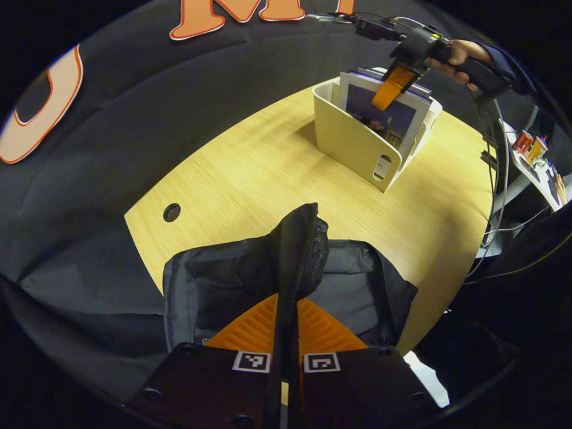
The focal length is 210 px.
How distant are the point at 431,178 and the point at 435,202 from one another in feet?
0.276

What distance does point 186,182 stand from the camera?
1.672 feet

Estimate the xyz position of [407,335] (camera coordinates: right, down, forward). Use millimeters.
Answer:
(255, 284, 293)

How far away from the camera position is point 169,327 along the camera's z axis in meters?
0.266

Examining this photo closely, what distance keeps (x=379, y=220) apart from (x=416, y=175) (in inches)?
7.79

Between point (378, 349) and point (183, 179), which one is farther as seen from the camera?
point (183, 179)

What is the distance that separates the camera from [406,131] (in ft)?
0.969

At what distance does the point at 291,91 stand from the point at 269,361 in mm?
801

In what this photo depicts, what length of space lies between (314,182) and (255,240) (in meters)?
0.214

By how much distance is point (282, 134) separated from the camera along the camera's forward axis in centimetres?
54.6

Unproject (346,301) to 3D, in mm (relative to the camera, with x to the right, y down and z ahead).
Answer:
(104, 168, 308)

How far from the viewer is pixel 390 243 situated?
1.262 ft

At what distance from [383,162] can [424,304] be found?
356 millimetres

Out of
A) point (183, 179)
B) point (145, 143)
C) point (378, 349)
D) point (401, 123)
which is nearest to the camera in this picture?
point (378, 349)

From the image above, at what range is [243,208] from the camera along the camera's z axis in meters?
0.456

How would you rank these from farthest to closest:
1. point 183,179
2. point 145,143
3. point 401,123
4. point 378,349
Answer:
point 183,179 → point 145,143 → point 401,123 → point 378,349

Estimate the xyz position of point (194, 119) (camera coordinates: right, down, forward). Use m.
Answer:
(-0.243, -0.289, 0.446)

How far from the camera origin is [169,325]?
0.269 meters

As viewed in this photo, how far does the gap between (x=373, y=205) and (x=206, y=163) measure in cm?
45.9

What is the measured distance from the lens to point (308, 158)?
0.498 meters

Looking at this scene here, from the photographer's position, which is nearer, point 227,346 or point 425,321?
point 227,346

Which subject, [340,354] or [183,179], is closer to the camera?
[340,354]

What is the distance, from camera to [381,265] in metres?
0.317
